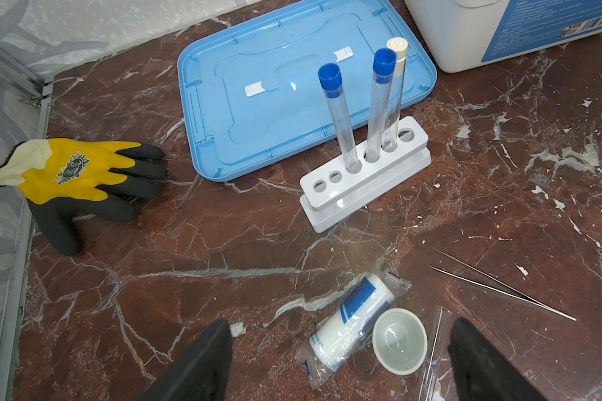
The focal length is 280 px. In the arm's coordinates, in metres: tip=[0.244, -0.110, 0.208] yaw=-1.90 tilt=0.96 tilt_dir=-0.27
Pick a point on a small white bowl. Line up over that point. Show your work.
Small white bowl: pixel (399, 340)
Going straight down, the gripper lands at: (356, 337)
Error right in the image ≈ 0.037 m
Error up in the image ≈ -0.003 m
Image right, in the arm's axes = (cos(yaw), sin(yaw)) = (cos(-1.90), sin(-1.90)) = (-0.323, -0.946)
Image up, in the arm's axes = (-sin(yaw), cos(yaw)) = (0.946, -0.323)
Move = error right * image right + error up * image up = 0.037 * (-0.323, -0.946) + (-0.003) * (0.946, -0.323) = (-0.015, -0.034) m
Target = tip + move = (0.244, -0.110) + (-0.015, -0.034) = (0.229, -0.144) m
Length of the move = sqrt((-0.015)^2 + (-0.034)^2) = 0.037 m
Lined up before moving (within 0.02 m)? 0.037 >= 0.02, so no
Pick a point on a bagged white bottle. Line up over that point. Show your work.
Bagged white bottle: pixel (351, 323)
Going straight down, the gripper lands at: (356, 337)
Error right in the image ≈ -0.003 m
Error up in the image ≈ 0.009 m
Image right, in the arm's axes = (cos(yaw), sin(yaw)) = (cos(-1.90), sin(-1.90)) = (-0.323, -0.946)
Image up, in the arm's axes = (-sin(yaw), cos(yaw)) = (0.946, -0.323)
Move = error right * image right + error up * image up = -0.003 * (-0.323, -0.946) + 0.009 * (0.946, -0.323) = (0.009, 0.000) m
Target = tip + move = (0.244, -0.110) + (0.009, 0.000) = (0.253, -0.110) m
Length of the move = sqrt(0.009^2 + 0.000^2) = 0.009 m
Lined up before moving (within 0.02 m)? 0.009 < 0.02, so yes
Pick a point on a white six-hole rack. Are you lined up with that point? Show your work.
White six-hole rack: pixel (364, 174)
Going straight down, the gripper lands at: (356, 337)
Error right in the image ≈ 0.014 m
Error up in the image ≈ 0.137 m
Image right, in the arm's axes = (cos(yaw), sin(yaw)) = (cos(-1.90), sin(-1.90)) = (-0.323, -0.946)
Image up, in the arm's axes = (-sin(yaw), cos(yaw)) = (0.946, -0.323)
Move = error right * image right + error up * image up = 0.014 * (-0.323, -0.946) + 0.137 * (0.946, -0.323) = (0.125, -0.057) m
Target = tip + move = (0.244, -0.110) + (0.125, -0.057) = (0.369, -0.167) m
Length of the move = sqrt(0.125^2 + (-0.057)^2) = 0.137 m
Lined up (within 0.02 m)? 0.137 >= 0.02, so no
